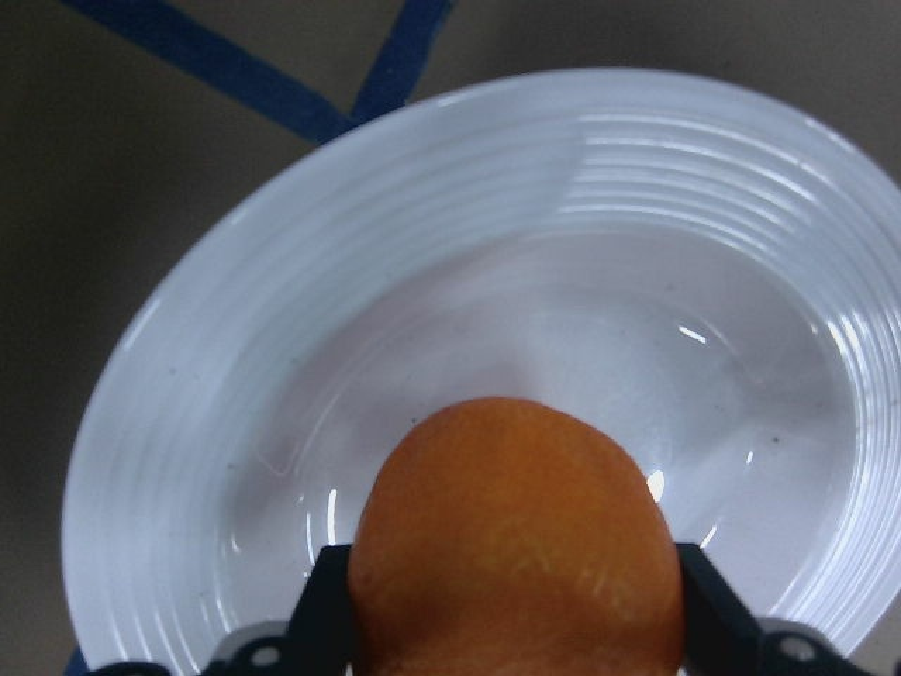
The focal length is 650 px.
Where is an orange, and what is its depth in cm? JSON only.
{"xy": [514, 549], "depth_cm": 12.0}
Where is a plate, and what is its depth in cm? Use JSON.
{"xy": [652, 254], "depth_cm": 15.0}
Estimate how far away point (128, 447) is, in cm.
13.3
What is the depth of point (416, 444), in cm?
14.8
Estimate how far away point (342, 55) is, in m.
0.139
